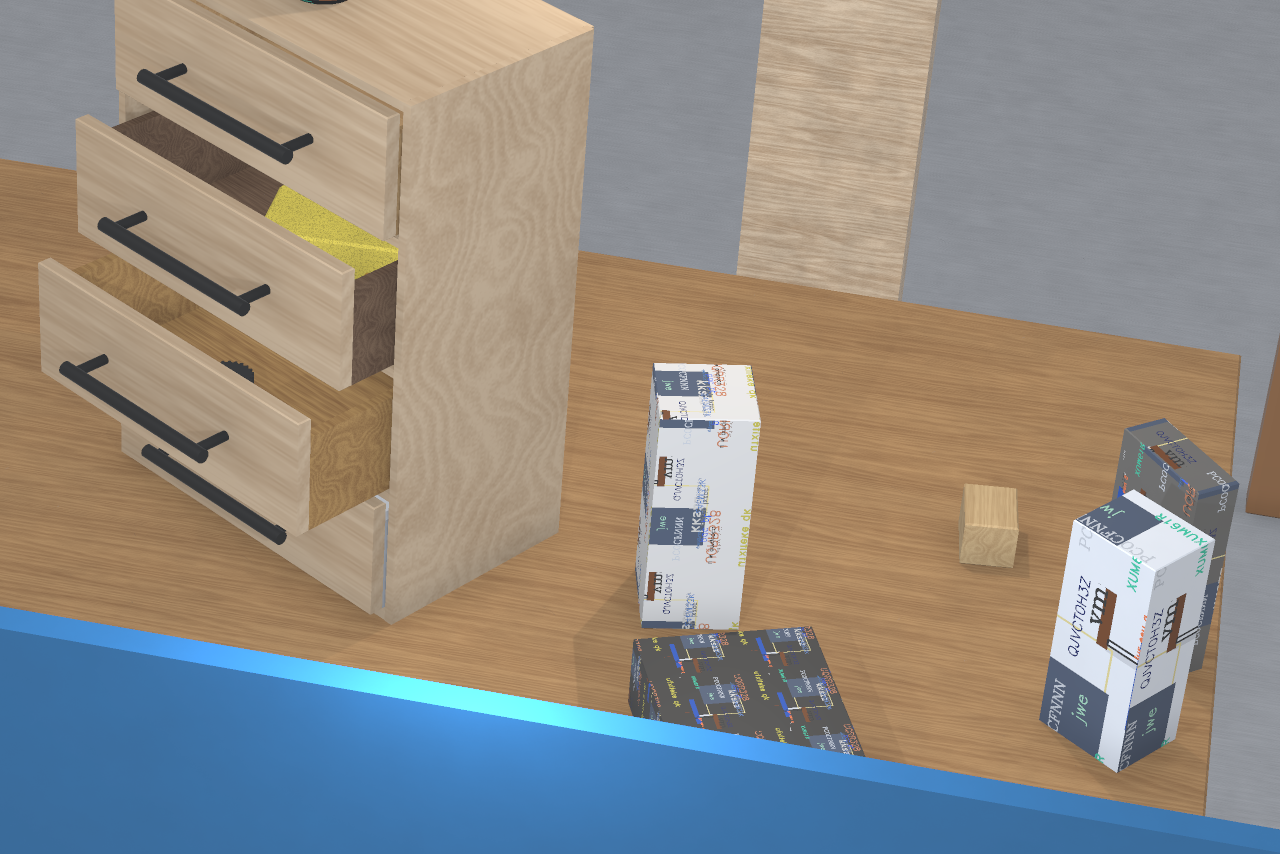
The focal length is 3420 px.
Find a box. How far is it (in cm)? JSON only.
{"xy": [696, 495], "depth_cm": 252.0}
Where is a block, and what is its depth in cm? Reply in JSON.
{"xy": [988, 525], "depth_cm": 266.4}
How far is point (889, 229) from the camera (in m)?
4.435
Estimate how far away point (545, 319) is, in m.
2.546
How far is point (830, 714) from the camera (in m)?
2.420
